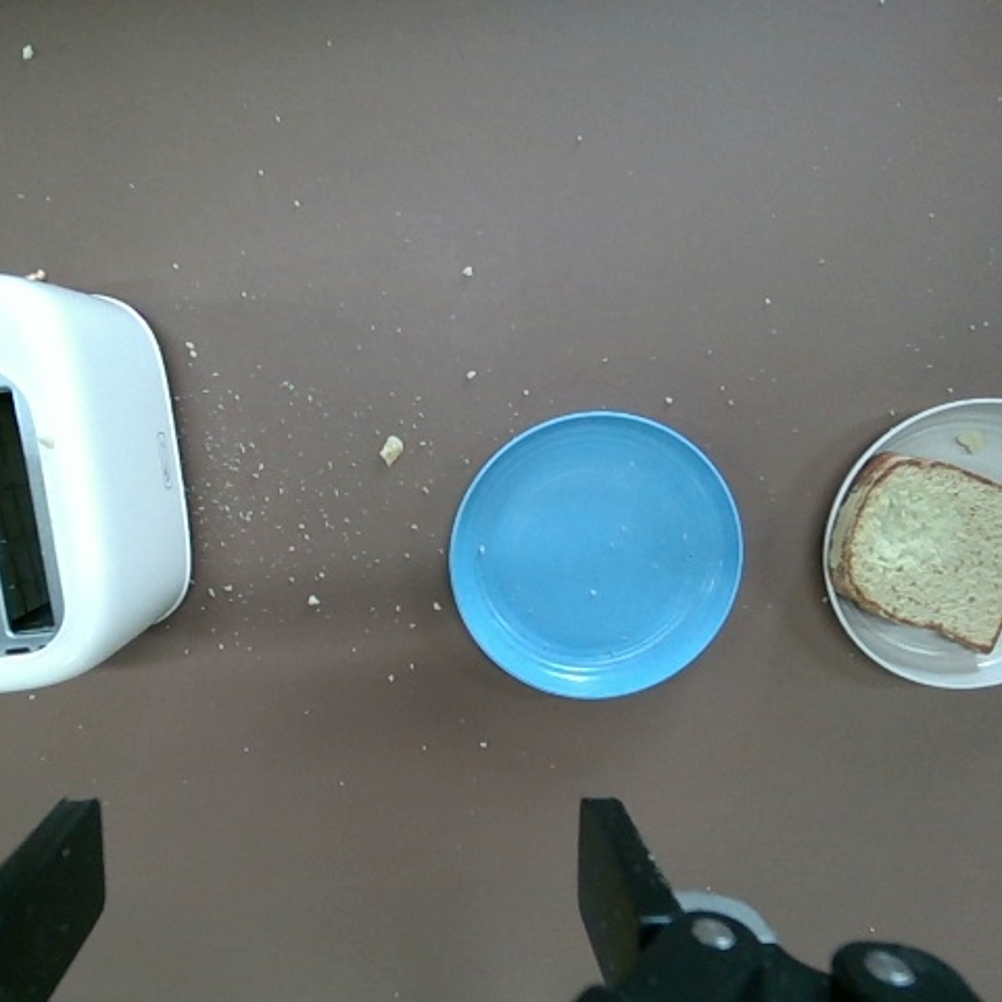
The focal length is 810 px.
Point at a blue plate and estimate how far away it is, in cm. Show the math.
Pixel: (593, 552)
Endpoints: (464, 621), (727, 489)
Size in pixels = sqrt((727 - 464)^2 + (621 - 489)^2) = 294 px
Physical size ≈ 19.7 cm
Depth = focal length * physical size / size in pixels = 810 * 19.7 / 294 = 54.3 cm
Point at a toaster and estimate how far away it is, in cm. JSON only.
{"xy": [38, 376], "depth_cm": 40.6}
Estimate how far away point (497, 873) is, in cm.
60.5
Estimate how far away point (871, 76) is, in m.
0.522
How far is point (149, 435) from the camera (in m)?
0.505
